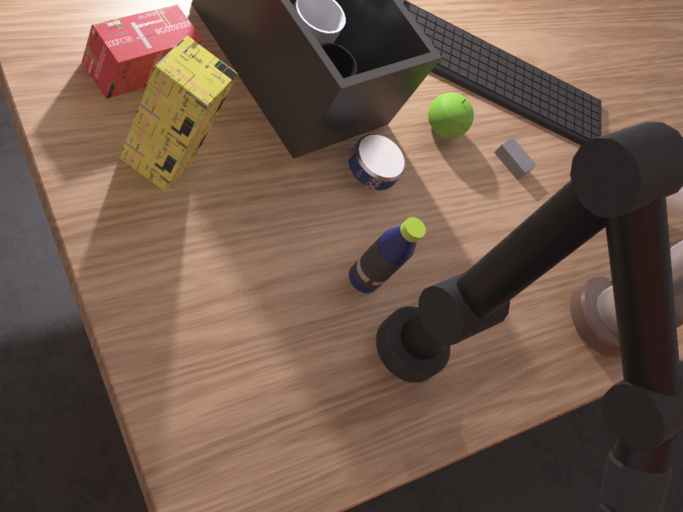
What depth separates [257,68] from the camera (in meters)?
1.228

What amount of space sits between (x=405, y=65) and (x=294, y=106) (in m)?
0.166

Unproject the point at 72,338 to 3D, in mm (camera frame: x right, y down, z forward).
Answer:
(-511, 157, 1598)

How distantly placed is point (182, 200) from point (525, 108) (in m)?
0.690

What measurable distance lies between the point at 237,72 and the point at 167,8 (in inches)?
5.83

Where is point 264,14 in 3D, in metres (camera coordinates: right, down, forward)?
(-0.108, -0.338, 1.172)

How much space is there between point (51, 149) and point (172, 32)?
0.232 m

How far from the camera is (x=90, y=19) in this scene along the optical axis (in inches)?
47.21

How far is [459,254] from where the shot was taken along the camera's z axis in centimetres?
129.3

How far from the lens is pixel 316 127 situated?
1.180 m

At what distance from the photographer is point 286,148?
124.3 centimetres

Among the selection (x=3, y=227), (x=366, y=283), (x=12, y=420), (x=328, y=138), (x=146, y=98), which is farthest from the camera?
(x=3, y=227)

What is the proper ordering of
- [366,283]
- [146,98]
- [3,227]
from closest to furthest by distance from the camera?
[146,98], [366,283], [3,227]

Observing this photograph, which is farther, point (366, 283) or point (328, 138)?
point (328, 138)

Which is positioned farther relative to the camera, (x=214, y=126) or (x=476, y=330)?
(x=214, y=126)

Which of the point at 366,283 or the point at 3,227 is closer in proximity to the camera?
the point at 366,283

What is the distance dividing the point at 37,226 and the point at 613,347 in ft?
3.646

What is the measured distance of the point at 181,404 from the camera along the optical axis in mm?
993

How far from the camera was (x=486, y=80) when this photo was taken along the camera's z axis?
1494 mm

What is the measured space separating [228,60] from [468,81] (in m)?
0.441

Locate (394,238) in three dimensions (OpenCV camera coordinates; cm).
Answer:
(6.9, -2.3, 108.8)

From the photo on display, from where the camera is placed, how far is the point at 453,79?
4.811 feet

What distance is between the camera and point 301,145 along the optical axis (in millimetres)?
1213
